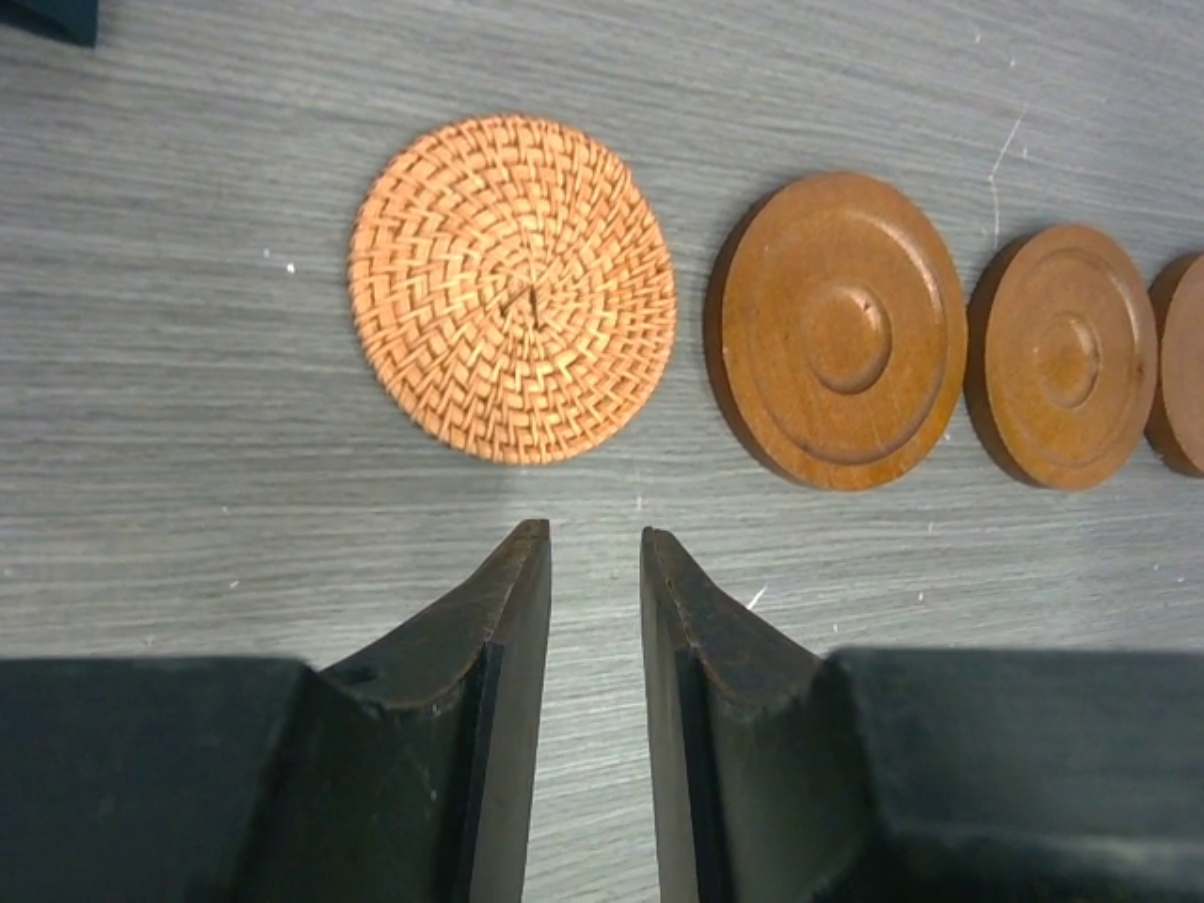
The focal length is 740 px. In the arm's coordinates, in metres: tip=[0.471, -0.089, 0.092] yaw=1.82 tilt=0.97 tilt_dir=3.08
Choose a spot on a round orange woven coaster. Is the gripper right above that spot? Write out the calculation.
Round orange woven coaster: at (512, 273)
Spot straight below the gripper: (492, 516)
Error right in the picture: about 0.001 m
Error up in the picture: about 0.069 m
Picture right, in the arm's axes = (cos(yaw), sin(yaw)) = (cos(1.82), sin(1.82)) = (-0.247, 0.969)
Picture up, in the arm's axes = (-sin(yaw), cos(yaw)) = (-0.969, -0.247)
Move = error right * picture right + error up * picture up = 0.001 * (-0.247, 0.969) + 0.069 * (-0.969, -0.247) = (-0.067, -0.016) m
Target = tip + move = (0.471, -0.089) + (-0.067, -0.016) = (0.404, -0.105) m
Distance to move = sqrt((-0.067)^2 + (-0.016)^2) = 0.069 m
Lined up (within 0.02 m)? 0.069 >= 0.02, so no
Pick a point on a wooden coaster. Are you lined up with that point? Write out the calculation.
Wooden coaster: at (838, 301)
Spot straight below the gripper: (492, 516)
Error right in the picture: about 0.119 m
Error up in the picture: about 0.074 m
Picture right, in the arm's axes = (cos(yaw), sin(yaw)) = (cos(1.82), sin(1.82)) = (-0.247, 0.969)
Picture up, in the arm's axes = (-sin(yaw), cos(yaw)) = (-0.969, -0.247)
Move = error right * picture right + error up * picture up = 0.119 * (-0.247, 0.969) + 0.074 * (-0.969, -0.247) = (-0.101, 0.097) m
Target = tip + move = (0.471, -0.089) + (-0.101, 0.097) = (0.370, 0.008) m
Distance to move = sqrt((-0.101)^2 + 0.097^2) = 0.140 m
Lined up (within 0.02 m)? 0.140 >= 0.02, so no
